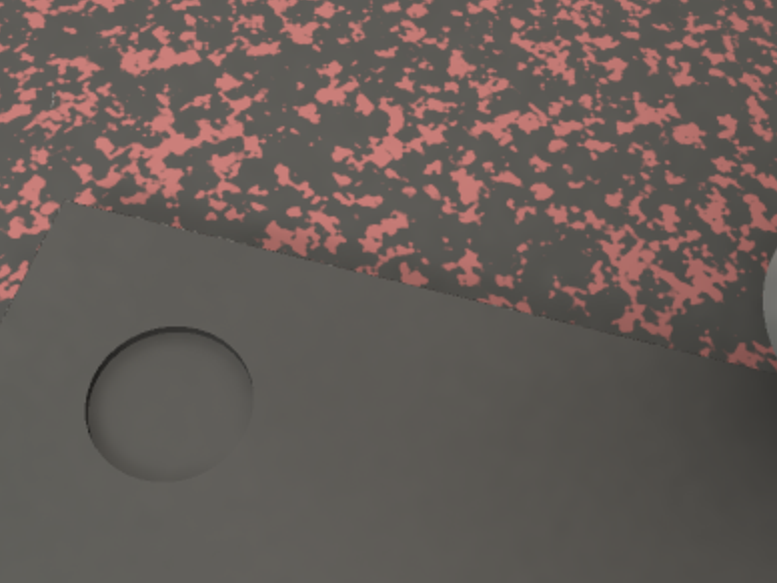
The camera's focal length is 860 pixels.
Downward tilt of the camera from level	60°
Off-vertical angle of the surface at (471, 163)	90°
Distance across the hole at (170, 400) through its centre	4 centimeters
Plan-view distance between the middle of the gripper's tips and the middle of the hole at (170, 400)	8 centimeters
